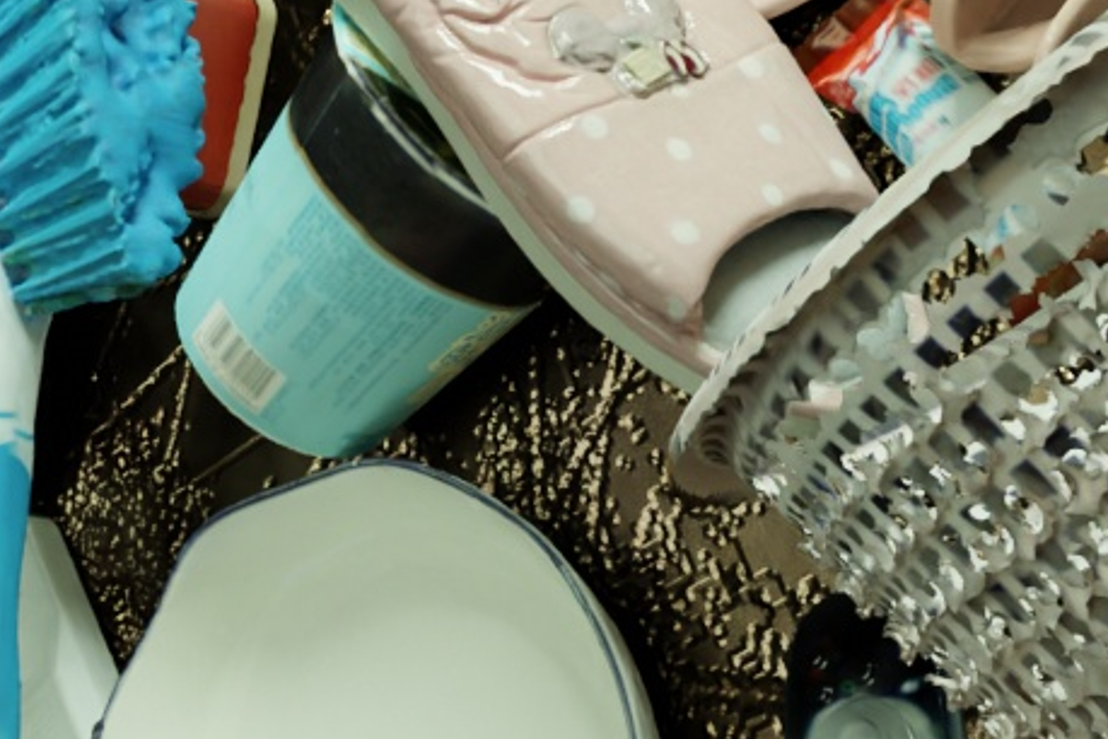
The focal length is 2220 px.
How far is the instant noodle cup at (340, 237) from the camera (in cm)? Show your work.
Endpoints: (319, 42), (543, 301)
Actual span ≈ 10.3 cm
Span in the image = √((543 - 319)² + (301 - 42)²) = 342 px
Distance from the camera = focal length × actual span / span in the image = 2220 × 10.3 / 342 = 66.9 cm
